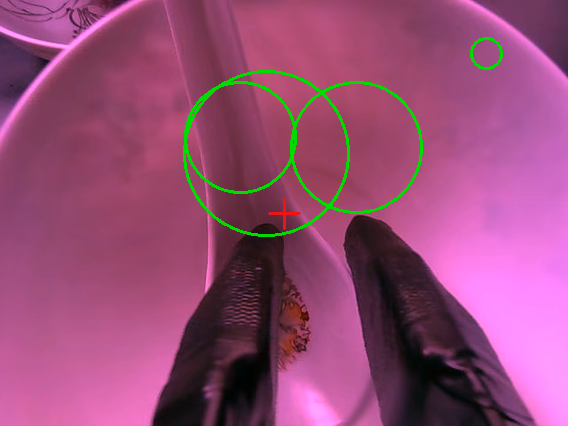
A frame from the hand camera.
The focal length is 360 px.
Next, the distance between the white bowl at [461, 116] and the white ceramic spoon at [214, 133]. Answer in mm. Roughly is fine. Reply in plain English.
The Euclidean distance from the white bowl at [461, 116] to the white ceramic spoon at [214, 133] measures 82 millimetres.
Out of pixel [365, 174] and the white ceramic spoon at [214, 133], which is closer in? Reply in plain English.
Comparing pixel [365, 174] with the white ceramic spoon at [214, 133], the nearer to the camera is the white ceramic spoon at [214, 133].
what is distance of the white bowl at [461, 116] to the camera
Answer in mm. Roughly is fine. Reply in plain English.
Along the camera's viewing axis, the white bowl at [461, 116] is 120 millimetres out.
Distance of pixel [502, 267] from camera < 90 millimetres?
no
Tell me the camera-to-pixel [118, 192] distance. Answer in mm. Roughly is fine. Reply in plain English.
The z-distance from the camera to pixel [118, 192] is 117 millimetres.
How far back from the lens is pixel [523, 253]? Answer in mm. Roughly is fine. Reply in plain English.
Pixel [523, 253] sits 116 millimetres from the camera.
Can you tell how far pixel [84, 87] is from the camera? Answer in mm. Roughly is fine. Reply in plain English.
In this image, the depth of pixel [84, 87] is roughly 98 millimetres.
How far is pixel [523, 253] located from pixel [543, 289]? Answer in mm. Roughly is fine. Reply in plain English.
From pixel [523, 253] to pixel [543, 289] it is 12 millimetres.
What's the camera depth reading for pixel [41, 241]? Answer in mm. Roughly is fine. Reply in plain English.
From the viewpoint of this photo, pixel [41, 241] is 106 millimetres away.
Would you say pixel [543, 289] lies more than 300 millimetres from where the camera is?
no
